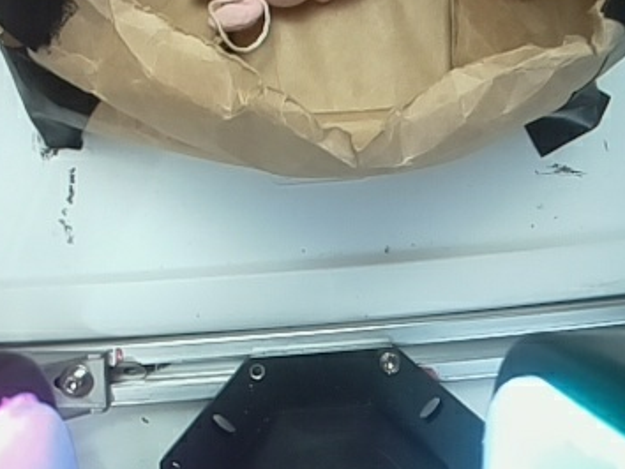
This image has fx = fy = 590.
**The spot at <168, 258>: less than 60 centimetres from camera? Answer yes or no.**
yes

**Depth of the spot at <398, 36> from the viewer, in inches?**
10.8

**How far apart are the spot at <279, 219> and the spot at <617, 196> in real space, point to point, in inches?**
6.3

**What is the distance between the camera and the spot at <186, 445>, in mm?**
271

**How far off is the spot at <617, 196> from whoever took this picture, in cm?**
28.3

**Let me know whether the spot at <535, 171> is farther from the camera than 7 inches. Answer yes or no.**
yes

